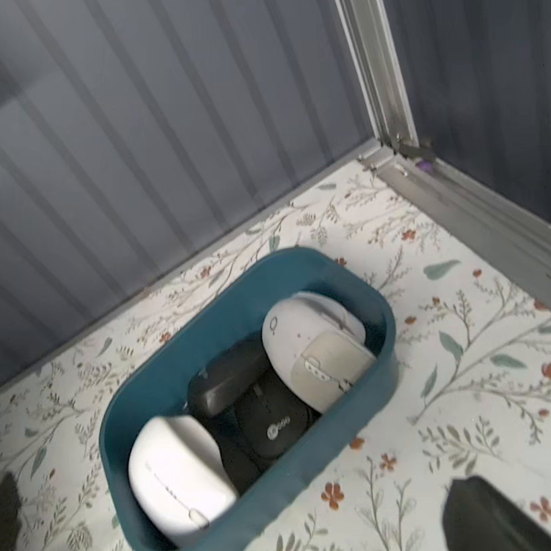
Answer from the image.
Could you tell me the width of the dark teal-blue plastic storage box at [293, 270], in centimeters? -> 17.4 centimeters
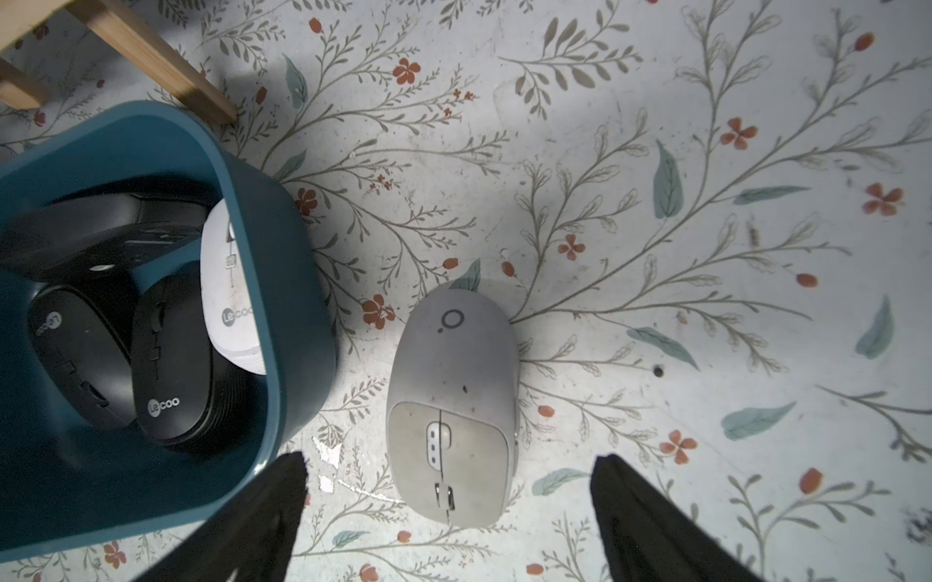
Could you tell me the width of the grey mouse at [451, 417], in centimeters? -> 6.0 centimeters
